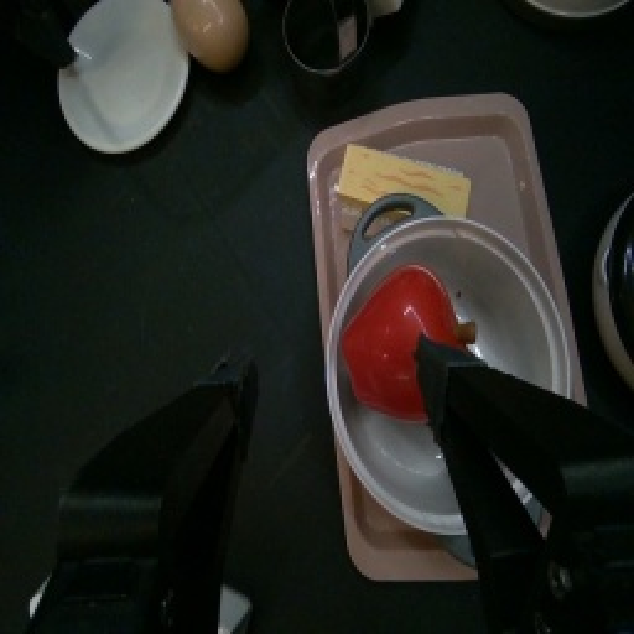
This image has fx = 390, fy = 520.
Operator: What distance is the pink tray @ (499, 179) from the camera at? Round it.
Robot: 26 centimeters
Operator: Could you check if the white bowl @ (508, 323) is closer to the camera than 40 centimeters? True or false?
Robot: true
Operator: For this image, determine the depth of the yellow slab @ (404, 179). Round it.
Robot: 23 centimeters
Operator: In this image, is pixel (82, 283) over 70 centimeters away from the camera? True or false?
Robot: false
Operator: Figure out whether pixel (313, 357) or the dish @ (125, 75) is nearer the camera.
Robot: pixel (313, 357)
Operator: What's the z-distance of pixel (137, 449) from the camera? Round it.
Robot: 8 centimeters
